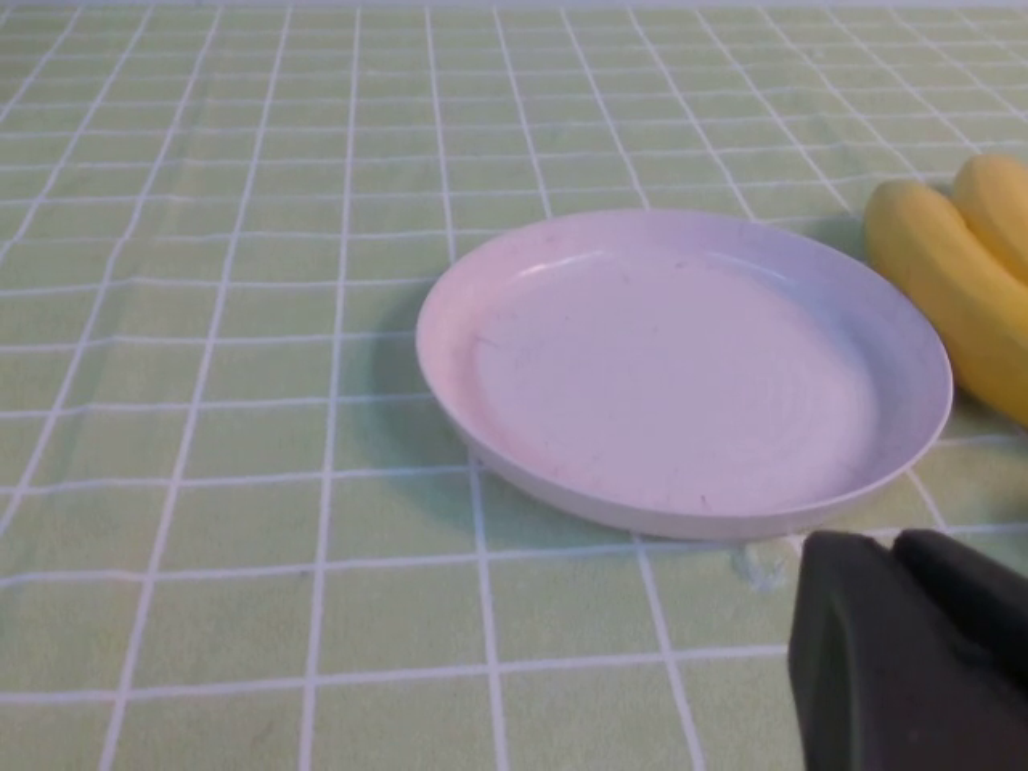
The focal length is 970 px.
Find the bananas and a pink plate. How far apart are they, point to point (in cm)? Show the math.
Bananas: pixel (954, 273), depth ~ 35.8 cm
Pink plate: pixel (683, 371), depth ~ 36.5 cm
Offset in the image plane ~ 10.4 cm
Depth offset = 36.5 - 35.8 = 0.7 cm
Distance = sqrt(offset in the image plane**2 + depth offset**2) = sqrt(10.4**2 + 0.7**2) = 10.4 cm
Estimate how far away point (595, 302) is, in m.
0.402
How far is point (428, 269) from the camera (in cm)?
42.9
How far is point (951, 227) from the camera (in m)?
0.381
